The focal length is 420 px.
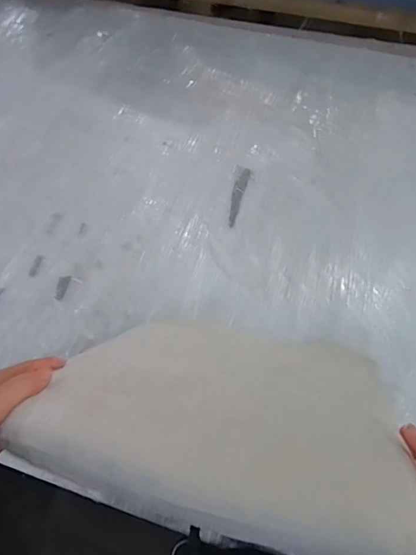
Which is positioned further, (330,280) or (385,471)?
(330,280)

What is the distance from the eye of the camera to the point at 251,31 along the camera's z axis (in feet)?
3.657

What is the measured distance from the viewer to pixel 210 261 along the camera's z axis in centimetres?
86.8

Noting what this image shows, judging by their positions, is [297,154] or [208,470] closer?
[208,470]

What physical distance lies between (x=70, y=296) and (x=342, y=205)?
60.0cm

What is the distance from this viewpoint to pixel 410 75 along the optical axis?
0.976 m

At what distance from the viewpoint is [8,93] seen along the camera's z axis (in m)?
1.073

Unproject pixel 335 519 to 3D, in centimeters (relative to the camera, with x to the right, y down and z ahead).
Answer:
(10.9, 20.4, 37.0)

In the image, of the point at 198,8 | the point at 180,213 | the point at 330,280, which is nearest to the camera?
the point at 330,280

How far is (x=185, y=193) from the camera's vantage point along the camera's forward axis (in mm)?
933

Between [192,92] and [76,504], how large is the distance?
122.0cm

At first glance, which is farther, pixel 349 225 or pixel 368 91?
pixel 368 91

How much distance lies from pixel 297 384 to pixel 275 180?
1.621 feet

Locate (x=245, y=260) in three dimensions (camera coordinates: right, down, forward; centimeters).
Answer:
(7.7, -3.7, 85.6)

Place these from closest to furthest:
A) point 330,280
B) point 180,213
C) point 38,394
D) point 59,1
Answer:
point 38,394 → point 330,280 → point 180,213 → point 59,1

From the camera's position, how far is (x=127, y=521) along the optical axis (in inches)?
50.60

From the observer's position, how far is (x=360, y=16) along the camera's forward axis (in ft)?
3.405

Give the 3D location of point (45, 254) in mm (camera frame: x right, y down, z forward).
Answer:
(-345, -52, 913)

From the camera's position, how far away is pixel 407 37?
41.21 inches

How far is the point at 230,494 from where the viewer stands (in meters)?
0.382

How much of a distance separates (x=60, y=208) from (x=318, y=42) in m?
0.783

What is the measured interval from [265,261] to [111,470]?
0.536 meters

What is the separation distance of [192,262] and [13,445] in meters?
0.517
